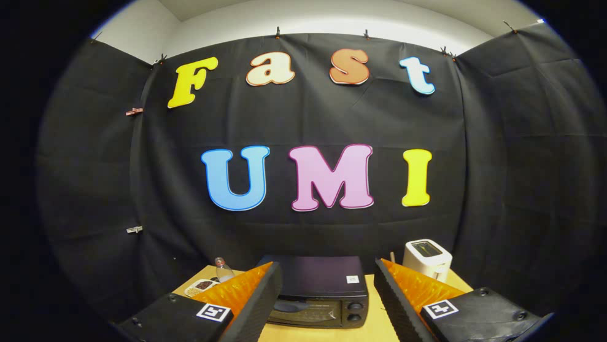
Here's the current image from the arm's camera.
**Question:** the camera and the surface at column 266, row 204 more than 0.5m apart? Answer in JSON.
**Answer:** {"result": true}

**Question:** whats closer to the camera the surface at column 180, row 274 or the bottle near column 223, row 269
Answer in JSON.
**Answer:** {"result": "bottle near column 223, row 269"}

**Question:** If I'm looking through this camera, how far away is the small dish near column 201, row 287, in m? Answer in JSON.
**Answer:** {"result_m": 0.620}

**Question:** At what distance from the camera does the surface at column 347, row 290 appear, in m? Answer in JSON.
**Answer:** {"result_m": 0.428}

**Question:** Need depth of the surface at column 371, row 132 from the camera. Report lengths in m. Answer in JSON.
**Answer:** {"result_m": 0.785}

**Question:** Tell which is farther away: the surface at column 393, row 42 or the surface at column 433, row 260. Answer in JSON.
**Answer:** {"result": "surface at column 393, row 42"}

